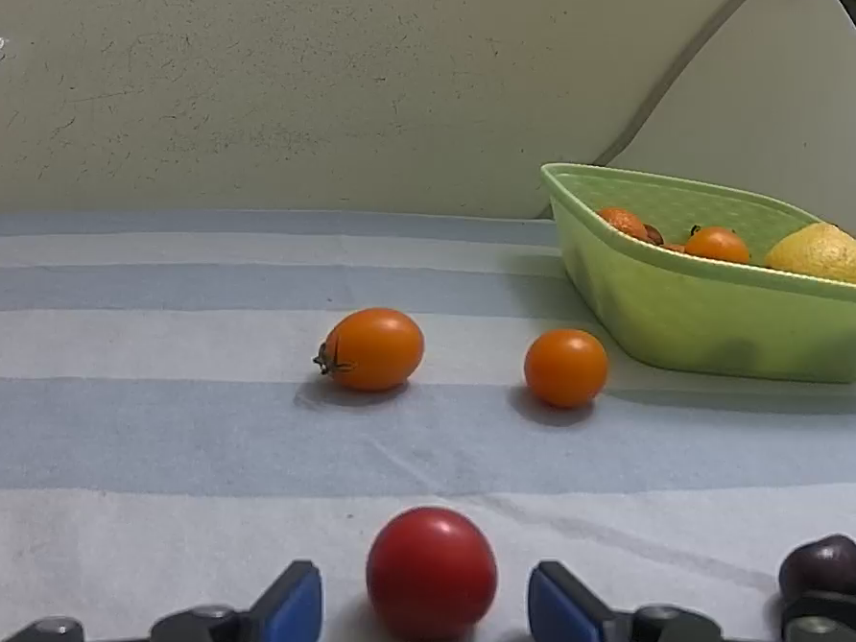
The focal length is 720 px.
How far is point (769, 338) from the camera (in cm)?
28.2
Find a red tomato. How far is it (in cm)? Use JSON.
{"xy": [430, 585], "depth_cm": 14.8}
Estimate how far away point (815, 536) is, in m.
0.210
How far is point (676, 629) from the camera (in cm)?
10.2
